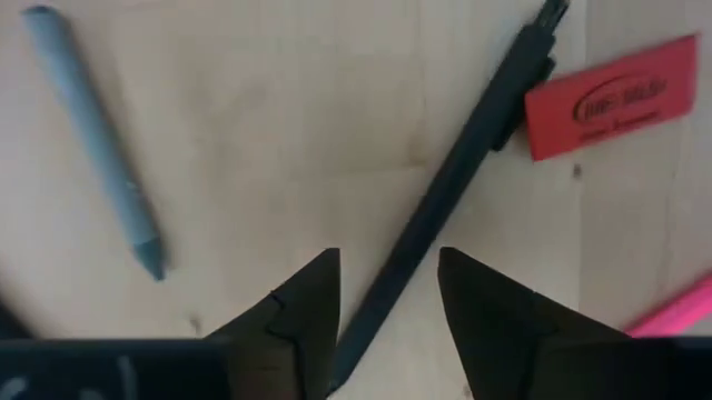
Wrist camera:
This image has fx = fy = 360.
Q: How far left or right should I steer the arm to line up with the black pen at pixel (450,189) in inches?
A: right: 0.7 inches
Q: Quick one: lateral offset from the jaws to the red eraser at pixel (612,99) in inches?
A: right: 2.4 inches
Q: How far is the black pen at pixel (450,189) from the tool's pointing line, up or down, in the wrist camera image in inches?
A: up: 0.9 inches
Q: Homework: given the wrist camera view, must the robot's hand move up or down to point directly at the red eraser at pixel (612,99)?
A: up
